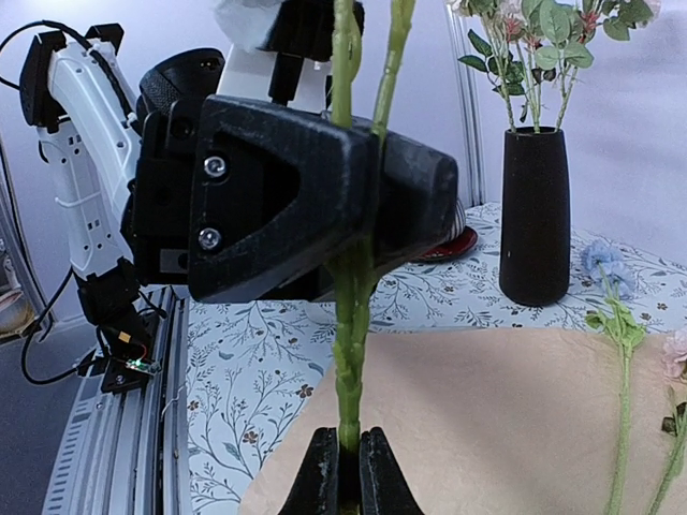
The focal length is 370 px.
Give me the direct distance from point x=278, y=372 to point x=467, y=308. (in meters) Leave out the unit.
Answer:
0.247
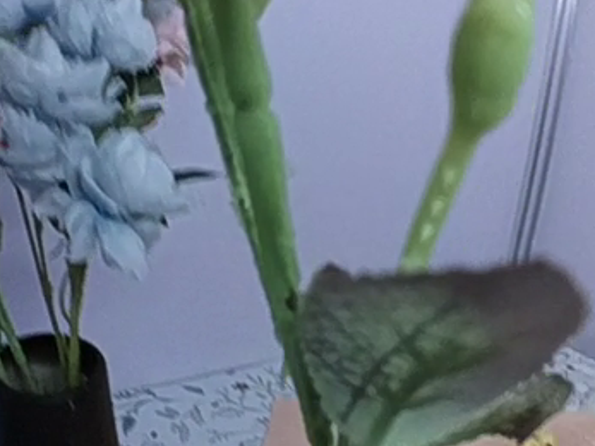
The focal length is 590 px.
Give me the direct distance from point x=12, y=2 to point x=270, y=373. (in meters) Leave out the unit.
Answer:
0.519
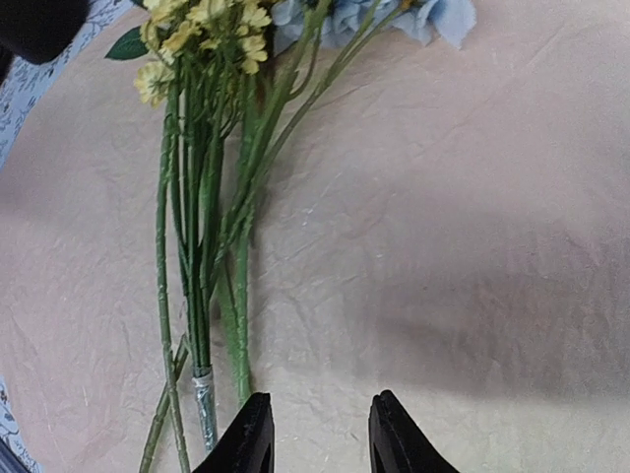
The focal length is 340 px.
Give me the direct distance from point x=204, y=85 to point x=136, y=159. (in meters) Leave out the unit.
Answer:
0.078
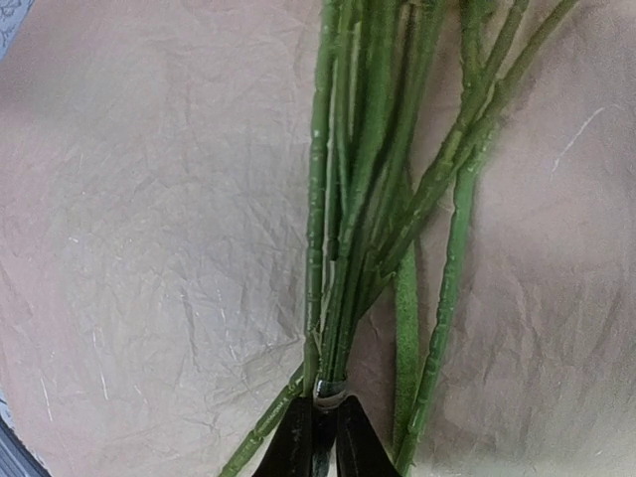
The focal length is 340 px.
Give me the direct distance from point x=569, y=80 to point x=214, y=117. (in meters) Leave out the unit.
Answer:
0.118
